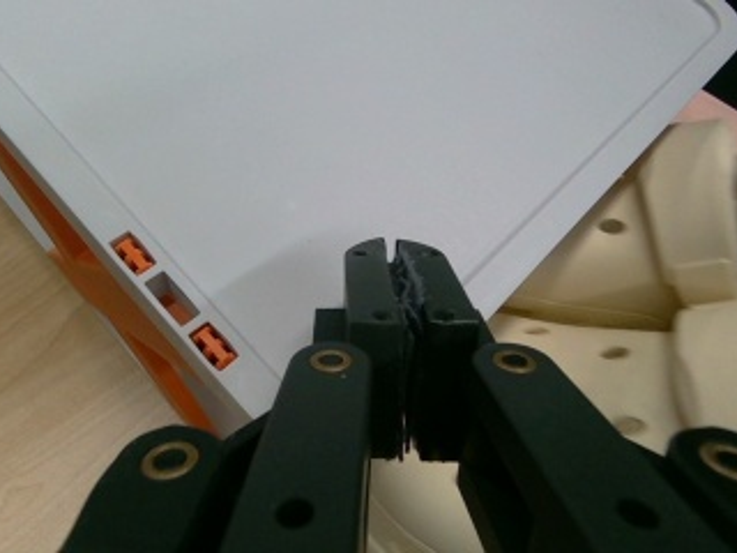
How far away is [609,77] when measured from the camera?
17.0 cm

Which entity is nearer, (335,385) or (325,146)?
(335,385)

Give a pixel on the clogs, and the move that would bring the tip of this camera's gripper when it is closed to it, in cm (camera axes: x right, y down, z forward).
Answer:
(682,335), offset (9.7, 1.7, 5.3)

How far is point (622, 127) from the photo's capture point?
0.522 ft

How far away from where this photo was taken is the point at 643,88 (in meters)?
0.172

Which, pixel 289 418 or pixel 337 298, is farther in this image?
pixel 337 298

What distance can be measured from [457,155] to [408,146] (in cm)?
1.4

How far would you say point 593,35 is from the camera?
17.7cm

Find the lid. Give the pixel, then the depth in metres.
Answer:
(314,148), 0.127 metres

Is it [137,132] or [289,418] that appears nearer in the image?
[289,418]

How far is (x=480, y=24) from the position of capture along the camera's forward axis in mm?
164

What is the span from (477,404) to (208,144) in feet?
0.292

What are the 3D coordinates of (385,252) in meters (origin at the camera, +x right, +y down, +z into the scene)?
(0.003, -0.005, 0.098)

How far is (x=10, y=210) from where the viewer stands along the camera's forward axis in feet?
0.901

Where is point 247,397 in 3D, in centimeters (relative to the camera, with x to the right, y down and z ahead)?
(-2.1, 2.1, 8.4)

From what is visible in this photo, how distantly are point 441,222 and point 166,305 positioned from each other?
68 millimetres

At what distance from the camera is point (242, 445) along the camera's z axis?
0.213ft

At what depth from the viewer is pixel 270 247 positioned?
0.113 m

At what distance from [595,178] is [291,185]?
87 millimetres
